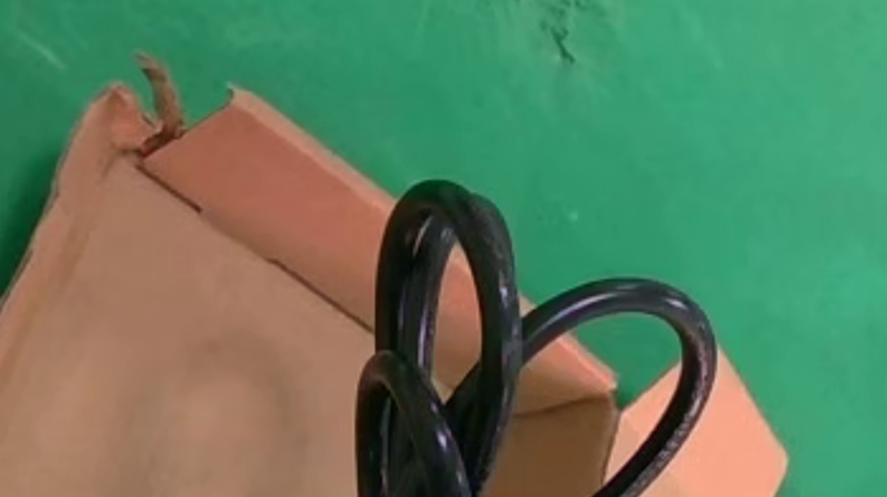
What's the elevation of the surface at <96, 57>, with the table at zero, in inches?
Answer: 0.0 inches
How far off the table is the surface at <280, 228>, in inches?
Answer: 0.8 inches
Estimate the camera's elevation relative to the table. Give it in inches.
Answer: 10.6 inches
